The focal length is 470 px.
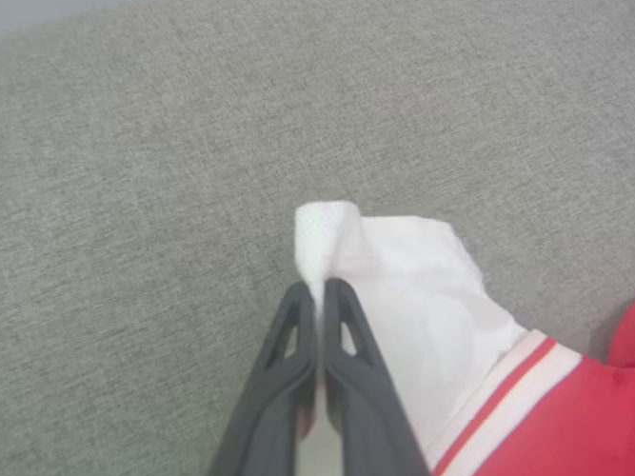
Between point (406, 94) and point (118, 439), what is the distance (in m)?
0.18

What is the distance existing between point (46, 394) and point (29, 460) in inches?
0.78

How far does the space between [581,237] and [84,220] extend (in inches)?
7.89

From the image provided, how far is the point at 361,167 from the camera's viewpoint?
0.20m

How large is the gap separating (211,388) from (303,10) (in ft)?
0.59

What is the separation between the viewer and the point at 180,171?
0.19 metres

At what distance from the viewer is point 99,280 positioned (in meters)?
0.17

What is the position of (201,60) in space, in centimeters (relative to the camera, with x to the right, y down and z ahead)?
(-5.1, -7.9, 21.3)

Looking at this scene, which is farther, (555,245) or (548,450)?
(555,245)

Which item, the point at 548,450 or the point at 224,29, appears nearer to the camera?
the point at 548,450

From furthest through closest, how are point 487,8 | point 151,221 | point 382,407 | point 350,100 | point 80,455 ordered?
point 487,8 → point 350,100 → point 151,221 → point 80,455 → point 382,407

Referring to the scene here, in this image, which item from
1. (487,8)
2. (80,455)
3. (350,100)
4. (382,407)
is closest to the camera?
(382,407)

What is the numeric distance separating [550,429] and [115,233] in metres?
0.17

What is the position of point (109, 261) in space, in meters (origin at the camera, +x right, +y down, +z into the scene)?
(-0.074, 0.008, 0.169)

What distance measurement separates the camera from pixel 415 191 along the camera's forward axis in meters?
0.19

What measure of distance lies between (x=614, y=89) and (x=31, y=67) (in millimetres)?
275

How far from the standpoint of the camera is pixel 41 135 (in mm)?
188

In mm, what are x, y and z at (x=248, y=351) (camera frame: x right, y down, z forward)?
(-24, 39, 162)

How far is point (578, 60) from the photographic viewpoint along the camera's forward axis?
239mm

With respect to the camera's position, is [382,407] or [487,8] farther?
[487,8]

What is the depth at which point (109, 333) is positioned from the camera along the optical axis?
16.0 cm

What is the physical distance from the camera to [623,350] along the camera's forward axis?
177 millimetres

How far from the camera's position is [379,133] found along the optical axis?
0.671 feet
